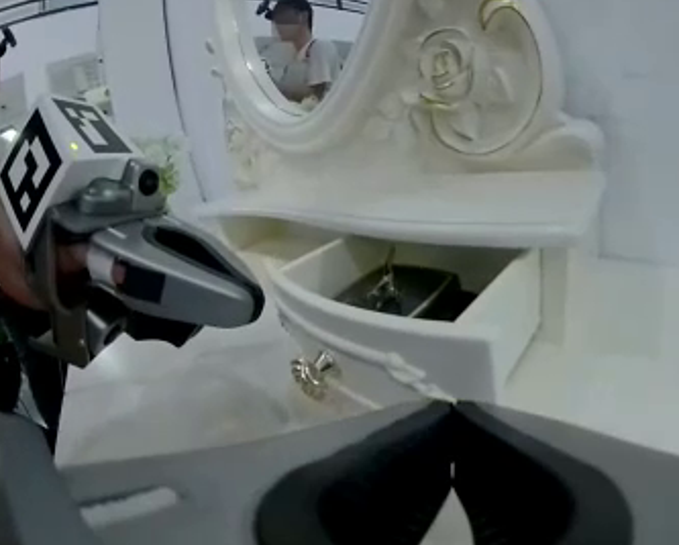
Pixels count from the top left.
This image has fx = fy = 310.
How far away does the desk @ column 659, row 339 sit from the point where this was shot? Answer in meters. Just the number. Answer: 0.125
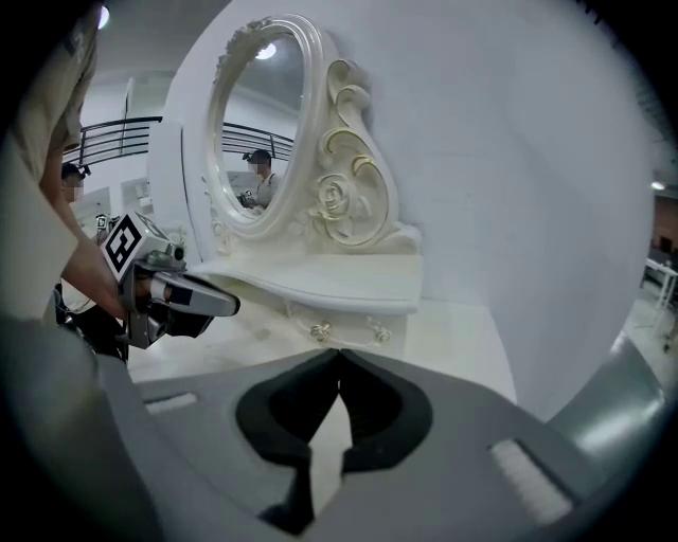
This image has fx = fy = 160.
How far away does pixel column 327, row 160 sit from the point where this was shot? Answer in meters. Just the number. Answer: 0.230
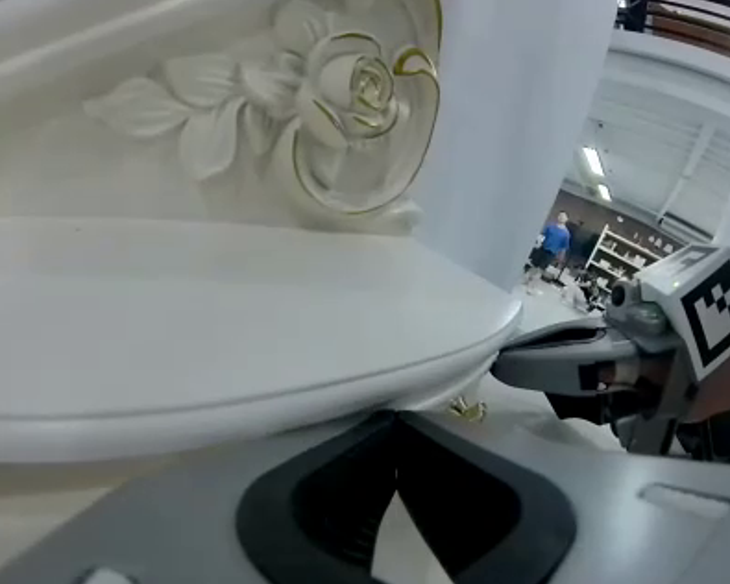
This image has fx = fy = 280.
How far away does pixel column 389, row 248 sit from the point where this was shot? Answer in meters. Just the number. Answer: 0.214
